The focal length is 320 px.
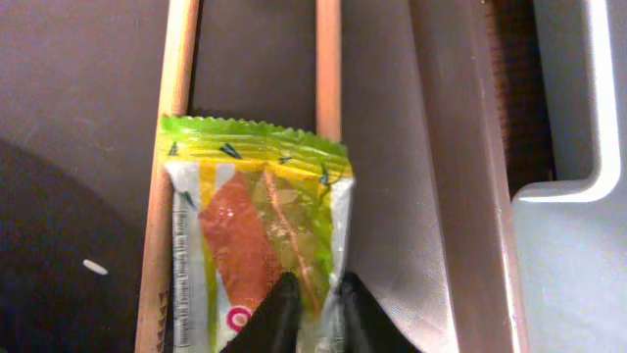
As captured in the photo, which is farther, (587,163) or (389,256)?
(389,256)

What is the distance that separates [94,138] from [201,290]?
0.05 meters

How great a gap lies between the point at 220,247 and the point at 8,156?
6.6cm

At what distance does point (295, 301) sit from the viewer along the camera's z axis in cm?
8.2

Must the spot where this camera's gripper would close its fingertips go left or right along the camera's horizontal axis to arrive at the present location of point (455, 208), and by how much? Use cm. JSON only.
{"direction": "right", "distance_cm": 4.5}

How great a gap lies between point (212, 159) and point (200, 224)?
18mm

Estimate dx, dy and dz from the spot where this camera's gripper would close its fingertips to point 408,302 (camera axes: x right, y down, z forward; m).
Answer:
(0.031, 0.007, 0.007)

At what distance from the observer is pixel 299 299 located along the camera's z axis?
0.277ft

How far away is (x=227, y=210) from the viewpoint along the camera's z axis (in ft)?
0.28

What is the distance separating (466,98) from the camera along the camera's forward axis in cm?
9.7

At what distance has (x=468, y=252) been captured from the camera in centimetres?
10.0

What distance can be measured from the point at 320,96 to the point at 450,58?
0.139 feet

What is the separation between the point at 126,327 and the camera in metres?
0.09

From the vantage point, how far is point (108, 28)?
0.296 feet

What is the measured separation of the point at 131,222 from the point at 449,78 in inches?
4.12

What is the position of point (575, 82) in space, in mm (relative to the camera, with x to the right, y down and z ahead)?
(68, -25, 82)

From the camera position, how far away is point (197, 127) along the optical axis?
3.35 inches

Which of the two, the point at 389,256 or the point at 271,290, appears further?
the point at 389,256

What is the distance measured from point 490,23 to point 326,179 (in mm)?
74

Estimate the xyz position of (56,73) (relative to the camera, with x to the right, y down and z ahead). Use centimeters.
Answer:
(-7.3, -3.0, 8.9)

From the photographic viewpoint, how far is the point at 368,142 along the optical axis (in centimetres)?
9.9

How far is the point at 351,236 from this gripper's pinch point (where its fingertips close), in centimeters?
2.0

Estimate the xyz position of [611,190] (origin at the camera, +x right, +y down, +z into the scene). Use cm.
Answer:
(7.0, 0.3, 7.4)
